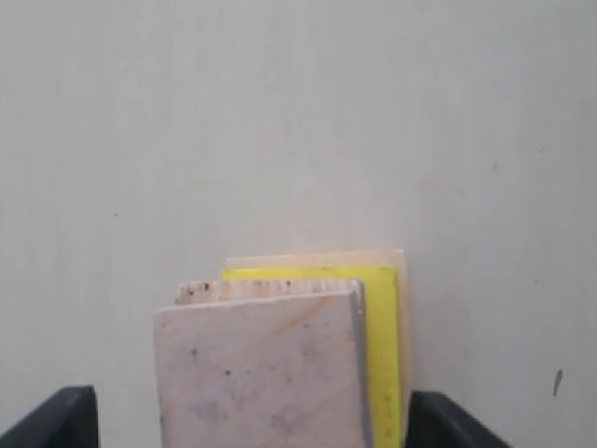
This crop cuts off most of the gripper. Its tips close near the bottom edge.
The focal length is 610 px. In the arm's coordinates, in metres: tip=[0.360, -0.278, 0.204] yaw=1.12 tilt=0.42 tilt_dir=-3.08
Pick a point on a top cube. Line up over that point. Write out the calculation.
Top cube: at (265, 398)
Spot straight below the gripper: (260, 434)
Error right in the picture ≈ 0.001 m
Error up in the picture ≈ 0.006 m
Picture right, in the arm's axes = (cos(yaw), sin(yaw)) = (cos(1.12), sin(1.12)) = (0.436, 0.900)
Picture up, in the arm's axes = (-sin(yaw), cos(yaw)) = (-0.900, 0.436)
Move = error right × picture right + error up × picture up = 0.001 × (0.436, 0.900) + 0.006 × (-0.900, 0.436) = (-0.005, 0.004) m
Goal = tip + move = (0.360, -0.278) + (-0.005, 0.004) = (0.355, -0.274) m
Length of the move = √((-0.005)² + 0.004²) = 0.006 m
Lined up before the move (within 0.02 m)? 0.006 < 0.02, so yes
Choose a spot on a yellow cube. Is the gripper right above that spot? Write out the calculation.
Yellow cube: at (387, 361)
Spot straight below the gripper: (260, 434)
Error right in the picture ≈ 0.024 m
Error up in the picture ≈ 0.003 m
Picture right, in the arm's axes = (cos(yaw), sin(yaw)) = (cos(1.12), sin(1.12)) = (0.436, 0.900)
Picture up, in the arm's axes = (-sin(yaw), cos(yaw)) = (-0.900, 0.436)
Move = error right × picture right + error up × picture up = 0.024 × (0.436, 0.900) + 0.003 × (-0.900, 0.436) = (0.008, 0.023) m
Goal = tip + move = (0.360, -0.278) + (0.008, 0.023) = (0.368, -0.255) m
Length of the move = √(0.008² + 0.023²) = 0.024 m
Lined up (within 0.02 m)? 0.024 ≥ 0.02, so no
